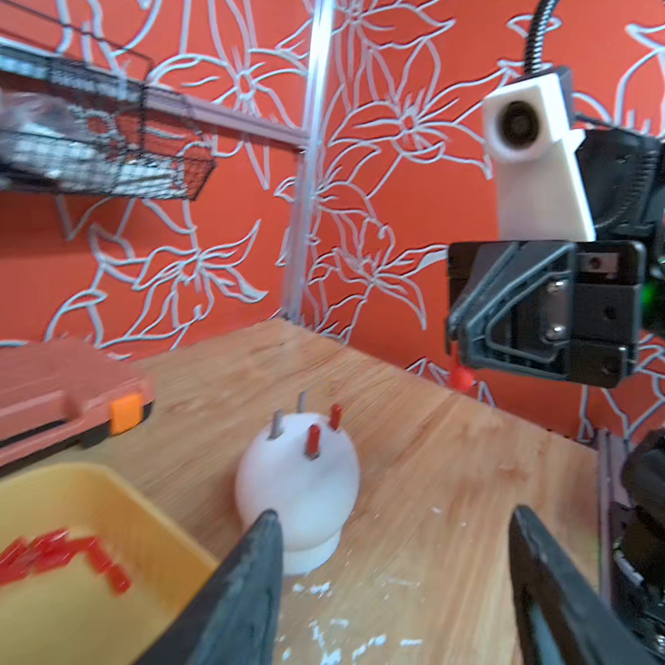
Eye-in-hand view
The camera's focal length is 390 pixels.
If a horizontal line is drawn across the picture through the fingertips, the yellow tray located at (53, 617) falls below it.
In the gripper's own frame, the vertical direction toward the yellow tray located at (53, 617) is down.
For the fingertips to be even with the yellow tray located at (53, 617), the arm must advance 10cm.
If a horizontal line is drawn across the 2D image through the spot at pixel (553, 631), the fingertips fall above it.
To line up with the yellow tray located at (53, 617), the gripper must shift left.
